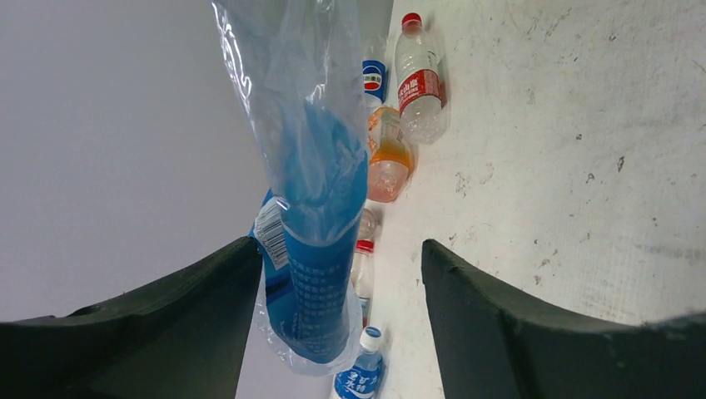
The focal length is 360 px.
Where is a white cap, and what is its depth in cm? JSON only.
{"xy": [371, 337], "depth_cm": 53.2}
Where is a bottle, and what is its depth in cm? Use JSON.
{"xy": [415, 51], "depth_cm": 52.8}
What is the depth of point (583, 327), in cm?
6.1
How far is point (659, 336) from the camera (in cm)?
3.8
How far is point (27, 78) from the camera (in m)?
0.593
